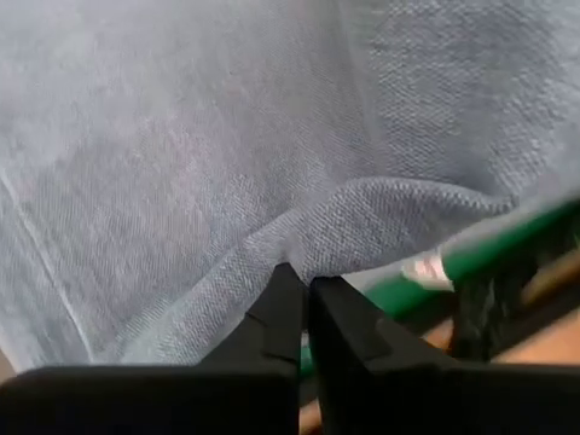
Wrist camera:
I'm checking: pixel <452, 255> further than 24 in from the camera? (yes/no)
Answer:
No
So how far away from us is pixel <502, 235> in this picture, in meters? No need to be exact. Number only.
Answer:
0.32
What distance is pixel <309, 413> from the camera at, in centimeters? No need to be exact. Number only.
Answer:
31
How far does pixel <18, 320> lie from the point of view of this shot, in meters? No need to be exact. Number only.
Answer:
0.16
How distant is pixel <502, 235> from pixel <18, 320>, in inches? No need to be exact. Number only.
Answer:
13
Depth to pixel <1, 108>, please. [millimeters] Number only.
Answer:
166
